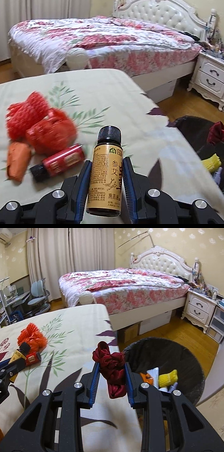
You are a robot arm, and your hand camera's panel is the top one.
Before I do anything, I need to know how wide the small yellow-labelled bottle at [106, 178] is. (Unit: millimeters) Return JSON.
Answer: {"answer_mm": 22}
Tell me the distance from the viewpoint to the red bottle at [58, 162]. (Unit: millimeters) Return JSON.
Answer: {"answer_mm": 169}
At what distance from the camera does the small yellow-labelled bottle at [106, 178] appear? (Unit: millimeters) Return JSON.
Answer: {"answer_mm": 99}
